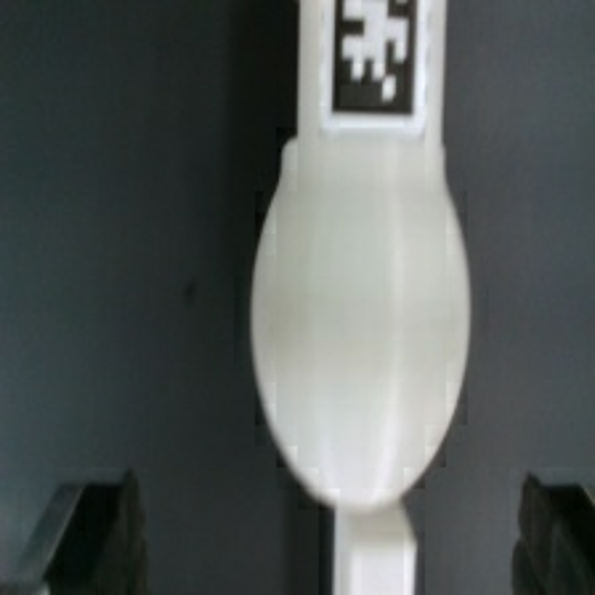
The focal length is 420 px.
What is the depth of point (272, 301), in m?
0.107
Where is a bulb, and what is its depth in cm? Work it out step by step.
Location: (359, 282)
Edge pixels: (258, 256), (463, 256)
Apparent span = 463 - 258 = 205 px
True span ≈ 5.3 cm
Distance from the camera = focal length * true span / apparent span = 420 * 5.3 / 205 = 10.9 cm
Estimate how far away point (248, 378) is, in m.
0.154
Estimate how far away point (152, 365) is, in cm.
15.1
